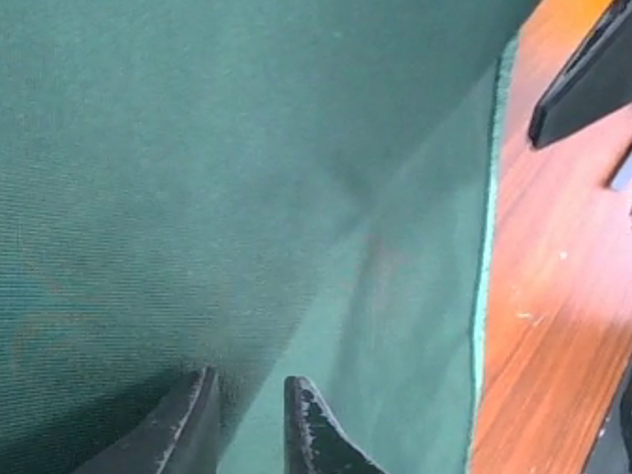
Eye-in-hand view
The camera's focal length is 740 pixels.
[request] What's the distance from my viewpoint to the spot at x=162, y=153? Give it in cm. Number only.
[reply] 14.3
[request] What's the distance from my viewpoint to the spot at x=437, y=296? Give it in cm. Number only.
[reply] 25.5
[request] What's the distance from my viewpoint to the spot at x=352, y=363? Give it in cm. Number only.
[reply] 21.1
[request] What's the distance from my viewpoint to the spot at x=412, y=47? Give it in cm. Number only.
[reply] 22.5
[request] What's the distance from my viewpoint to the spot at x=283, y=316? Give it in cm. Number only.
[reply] 18.0
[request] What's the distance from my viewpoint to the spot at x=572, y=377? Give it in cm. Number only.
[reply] 42.1
